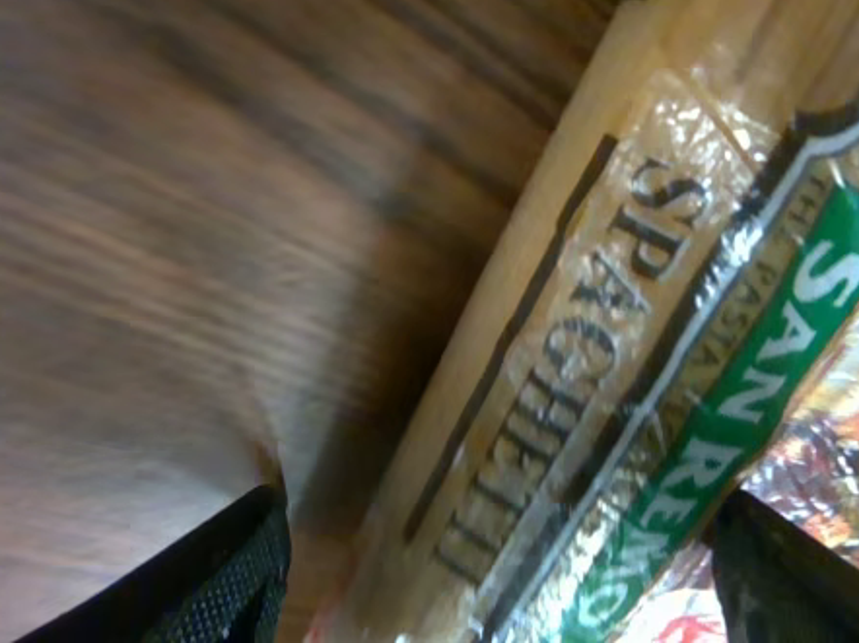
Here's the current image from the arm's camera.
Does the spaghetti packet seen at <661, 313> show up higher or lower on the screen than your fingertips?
In the photo, the spaghetti packet seen at <661, 313> appears higher than the fingertips.

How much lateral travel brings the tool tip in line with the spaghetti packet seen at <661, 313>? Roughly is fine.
Probably 2 centimeters right.

